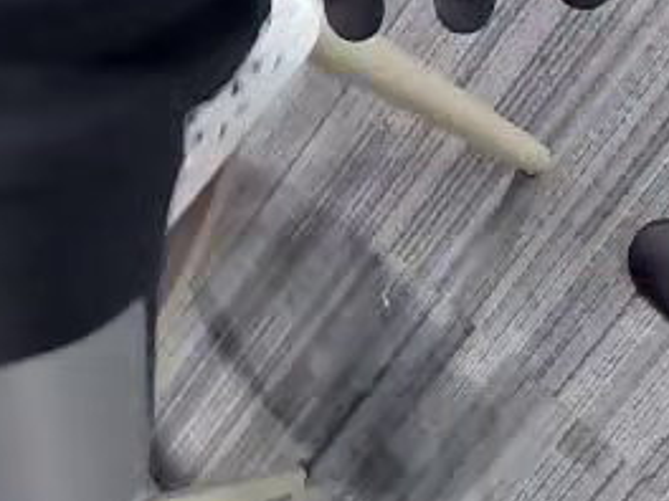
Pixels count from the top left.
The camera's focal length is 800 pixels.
What depth does the camera see the point at (x=528, y=289) at, in cm? Tell me briefly.
Depth: 61.8 cm.

Estimate the camera's range to the point at (x=538, y=337). Use cm. Tell me briefly.
Its depth is about 61.7 cm.

Tell me which of the point at (x=366, y=395) and the point at (x=145, y=393) is more distant from the lens. Tell me briefly.
The point at (x=366, y=395), by depth.

Compute the depth of the point at (x=551, y=94) in camera coordinates. Use cm. Tell me briefly.
60.8 cm.

